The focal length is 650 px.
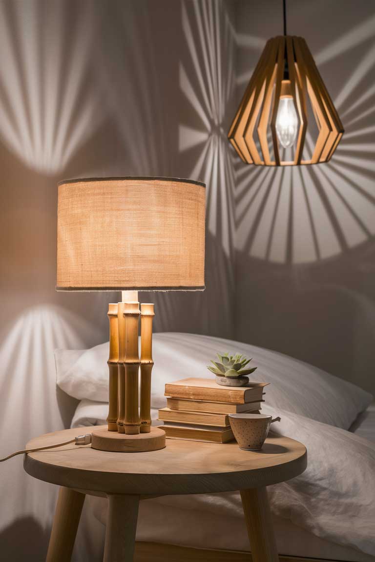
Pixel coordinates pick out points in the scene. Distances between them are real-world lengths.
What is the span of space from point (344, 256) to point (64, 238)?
1.97 m

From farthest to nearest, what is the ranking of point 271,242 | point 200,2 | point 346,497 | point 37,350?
point 271,242 > point 200,2 > point 37,350 > point 346,497

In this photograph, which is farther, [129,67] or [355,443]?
[129,67]

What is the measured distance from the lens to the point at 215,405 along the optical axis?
1186 mm

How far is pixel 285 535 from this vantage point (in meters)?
1.19

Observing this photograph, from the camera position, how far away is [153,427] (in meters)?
1.22

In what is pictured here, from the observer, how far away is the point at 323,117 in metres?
2.00

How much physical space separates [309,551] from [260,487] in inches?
9.5

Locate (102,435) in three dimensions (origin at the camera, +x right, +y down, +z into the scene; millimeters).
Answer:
(-146, 264, 1116)

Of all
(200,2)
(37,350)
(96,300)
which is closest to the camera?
(37,350)

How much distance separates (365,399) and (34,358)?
1.23m

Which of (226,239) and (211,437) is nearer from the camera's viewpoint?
(211,437)

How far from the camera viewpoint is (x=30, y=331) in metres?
1.35

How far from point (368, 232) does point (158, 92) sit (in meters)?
1.24

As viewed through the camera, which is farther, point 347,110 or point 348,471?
point 347,110

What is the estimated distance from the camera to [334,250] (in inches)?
113

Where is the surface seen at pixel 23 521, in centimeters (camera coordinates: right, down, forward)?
(-33, 49, 132)

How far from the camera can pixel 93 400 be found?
1.37 m

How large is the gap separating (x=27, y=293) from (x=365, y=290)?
186cm

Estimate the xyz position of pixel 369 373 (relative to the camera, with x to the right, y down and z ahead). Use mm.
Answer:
(787, 403, 2824)

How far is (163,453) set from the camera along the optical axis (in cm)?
108

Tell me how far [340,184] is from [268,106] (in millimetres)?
883

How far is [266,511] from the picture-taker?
1.10m
